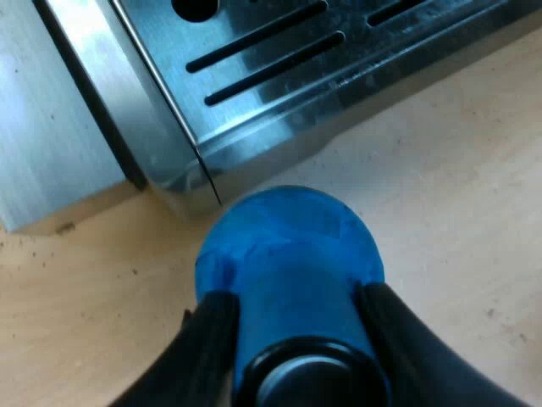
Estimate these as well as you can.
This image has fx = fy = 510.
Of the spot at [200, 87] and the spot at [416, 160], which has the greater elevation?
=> The spot at [200, 87].
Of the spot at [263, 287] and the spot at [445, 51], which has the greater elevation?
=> The spot at [263, 287].
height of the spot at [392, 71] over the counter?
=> Roughly 0.054 m.
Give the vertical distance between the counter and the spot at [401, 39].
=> Roughly 0.057 m.
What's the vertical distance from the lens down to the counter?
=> Roughly 0.263 m.
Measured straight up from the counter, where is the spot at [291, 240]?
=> Roughly 0.143 m.
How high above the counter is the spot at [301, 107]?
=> Roughly 0.055 m.
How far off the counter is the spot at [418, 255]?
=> Roughly 0.000 m.
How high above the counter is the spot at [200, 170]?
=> Roughly 0.054 m.
